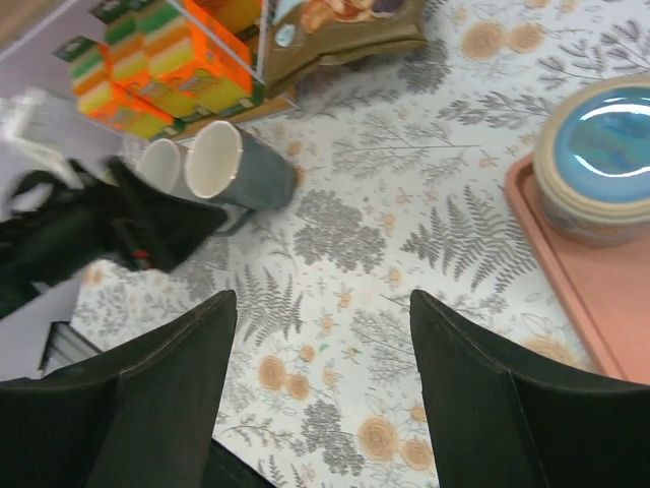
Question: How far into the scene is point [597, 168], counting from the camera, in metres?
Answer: roughly 0.216 m

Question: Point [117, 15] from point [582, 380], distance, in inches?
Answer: roughly 23.4 in

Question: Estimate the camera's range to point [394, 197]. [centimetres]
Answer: roughly 42.3 cm

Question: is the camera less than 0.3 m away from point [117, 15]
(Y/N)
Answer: N

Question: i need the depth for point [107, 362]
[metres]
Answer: roughly 0.082 m

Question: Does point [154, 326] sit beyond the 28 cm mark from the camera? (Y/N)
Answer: Y

